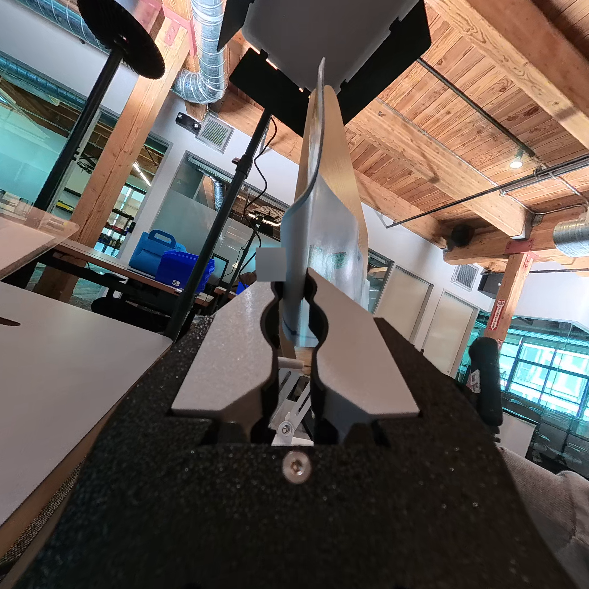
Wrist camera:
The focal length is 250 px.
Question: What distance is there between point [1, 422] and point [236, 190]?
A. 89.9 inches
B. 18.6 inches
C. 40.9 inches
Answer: B.

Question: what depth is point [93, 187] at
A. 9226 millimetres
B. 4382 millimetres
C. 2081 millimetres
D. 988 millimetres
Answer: C.

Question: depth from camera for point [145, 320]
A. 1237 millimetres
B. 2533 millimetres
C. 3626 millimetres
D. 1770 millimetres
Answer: D.

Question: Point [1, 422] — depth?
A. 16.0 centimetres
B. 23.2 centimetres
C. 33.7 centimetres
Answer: A.

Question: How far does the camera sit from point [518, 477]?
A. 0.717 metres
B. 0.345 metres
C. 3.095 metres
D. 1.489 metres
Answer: B.

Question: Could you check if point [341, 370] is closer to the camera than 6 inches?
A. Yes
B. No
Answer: A.

